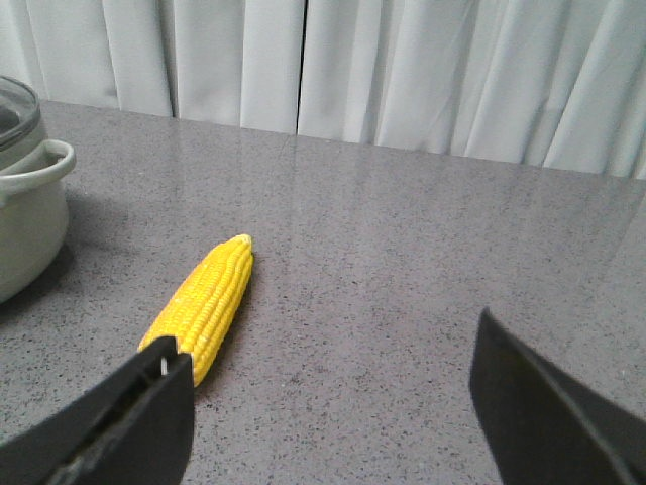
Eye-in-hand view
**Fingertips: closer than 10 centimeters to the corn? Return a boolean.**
False

